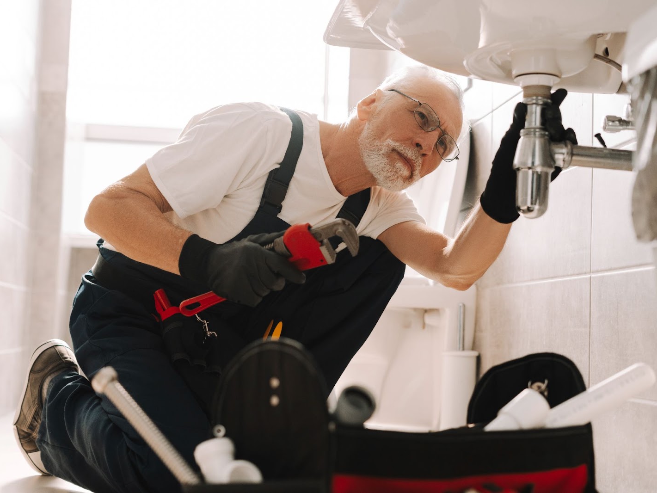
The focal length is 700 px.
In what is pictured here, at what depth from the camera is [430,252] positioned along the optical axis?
135cm

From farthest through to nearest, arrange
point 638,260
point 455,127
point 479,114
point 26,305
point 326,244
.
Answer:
point 26,305 → point 479,114 → point 455,127 → point 638,260 → point 326,244

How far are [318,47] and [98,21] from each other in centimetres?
93

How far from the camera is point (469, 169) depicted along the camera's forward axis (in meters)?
2.05

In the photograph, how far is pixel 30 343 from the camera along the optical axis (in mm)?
2639

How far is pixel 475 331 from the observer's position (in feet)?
6.26

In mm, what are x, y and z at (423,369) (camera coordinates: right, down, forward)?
(275, 355, 2028)

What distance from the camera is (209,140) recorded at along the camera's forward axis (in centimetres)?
121

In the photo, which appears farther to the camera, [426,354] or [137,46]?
[137,46]

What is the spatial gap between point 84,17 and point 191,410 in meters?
2.28

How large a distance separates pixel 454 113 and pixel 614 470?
69cm

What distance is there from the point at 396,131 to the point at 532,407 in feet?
2.53

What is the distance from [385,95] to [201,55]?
174cm

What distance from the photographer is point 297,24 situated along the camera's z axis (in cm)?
300

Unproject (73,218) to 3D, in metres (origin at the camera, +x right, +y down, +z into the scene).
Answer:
(-1.05, -0.11, 2.85)

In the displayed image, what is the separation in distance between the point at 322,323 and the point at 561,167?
60 centimetres

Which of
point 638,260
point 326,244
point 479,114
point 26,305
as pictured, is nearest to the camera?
point 326,244

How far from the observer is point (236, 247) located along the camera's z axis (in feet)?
3.12

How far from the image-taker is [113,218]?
3.61 feet

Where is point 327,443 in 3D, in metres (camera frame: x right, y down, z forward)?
(0.00, 0.15, 0.52)

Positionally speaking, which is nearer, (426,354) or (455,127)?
(455,127)

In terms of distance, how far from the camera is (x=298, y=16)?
3.00 metres

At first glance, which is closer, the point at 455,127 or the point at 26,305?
the point at 455,127
